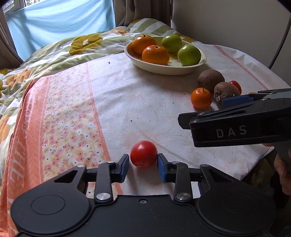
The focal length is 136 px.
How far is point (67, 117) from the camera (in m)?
0.209
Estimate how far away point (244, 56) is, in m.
0.337
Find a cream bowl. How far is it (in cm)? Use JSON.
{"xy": [154, 67], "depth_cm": 24.2}
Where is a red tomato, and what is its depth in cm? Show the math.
Position in the image: (144, 154)
Edges: (141, 168), (145, 140)
Size in pixels = sqrt((145 - 141)^2 + (168 - 140)^2) = 28 px
Actual size: about 3.1 cm
Depth = focal length * actual size / size in pixels = 136 * 3.1 / 28 = 15.1 cm
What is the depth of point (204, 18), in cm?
79.2
